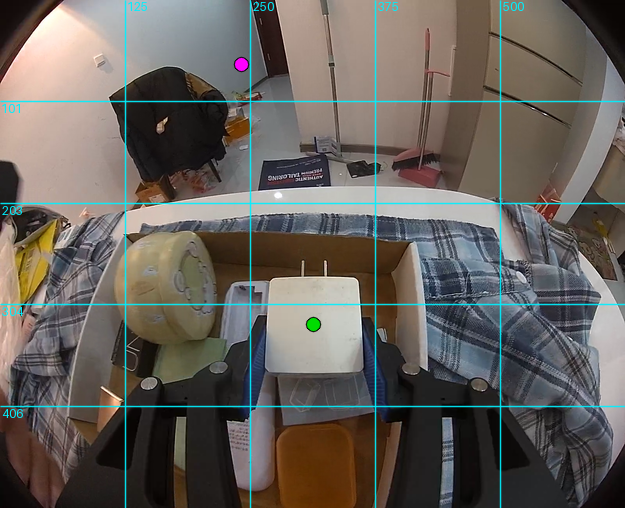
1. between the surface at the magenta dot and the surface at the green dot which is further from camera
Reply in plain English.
The surface at the magenta dot sits farther back.
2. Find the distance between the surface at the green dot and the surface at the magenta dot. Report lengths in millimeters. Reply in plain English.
My estimate is 3727 millimetres.
